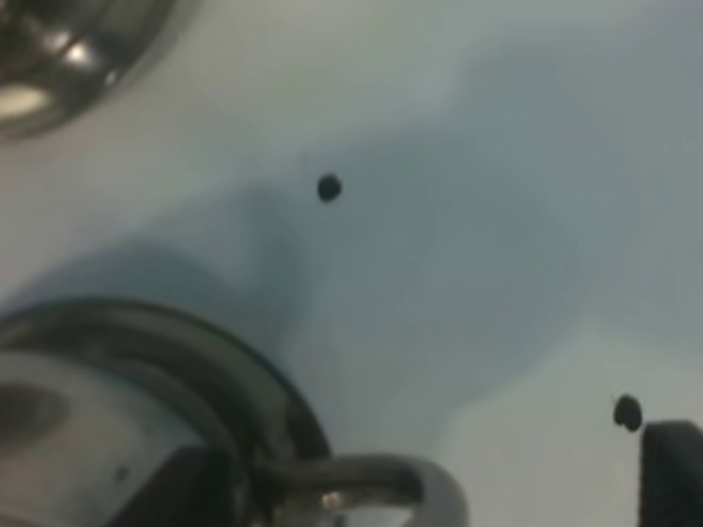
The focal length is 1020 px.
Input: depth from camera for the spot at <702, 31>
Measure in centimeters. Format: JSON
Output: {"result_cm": 20.0}
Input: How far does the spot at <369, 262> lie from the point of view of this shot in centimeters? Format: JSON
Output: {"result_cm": 20.5}
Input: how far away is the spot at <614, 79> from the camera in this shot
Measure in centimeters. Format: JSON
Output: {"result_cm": 20.1}
